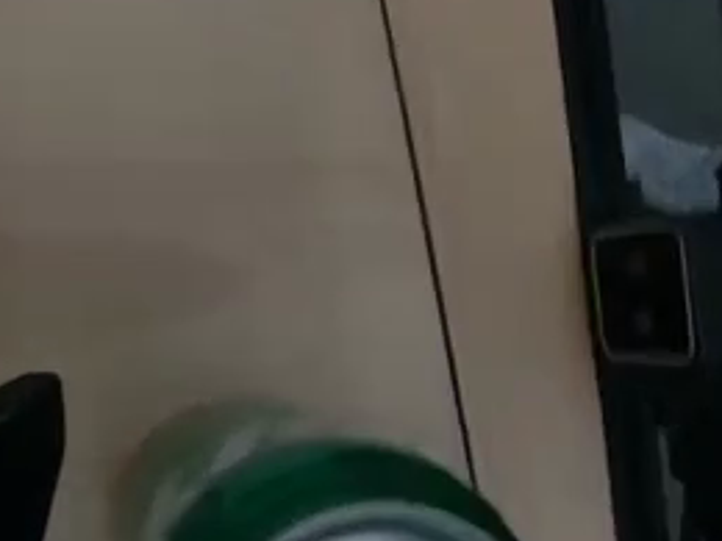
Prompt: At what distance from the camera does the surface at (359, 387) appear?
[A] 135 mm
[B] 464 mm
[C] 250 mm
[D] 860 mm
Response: [C] 250 mm

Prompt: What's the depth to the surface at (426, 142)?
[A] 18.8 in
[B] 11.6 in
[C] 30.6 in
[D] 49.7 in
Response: [B] 11.6 in

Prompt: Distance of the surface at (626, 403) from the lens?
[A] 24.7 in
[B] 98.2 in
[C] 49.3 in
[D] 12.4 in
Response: [D] 12.4 in

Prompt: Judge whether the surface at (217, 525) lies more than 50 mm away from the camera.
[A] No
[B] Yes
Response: [B] Yes

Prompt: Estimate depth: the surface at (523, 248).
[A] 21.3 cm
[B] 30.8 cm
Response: [B] 30.8 cm

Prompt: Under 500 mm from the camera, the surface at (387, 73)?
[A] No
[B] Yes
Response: [B] Yes

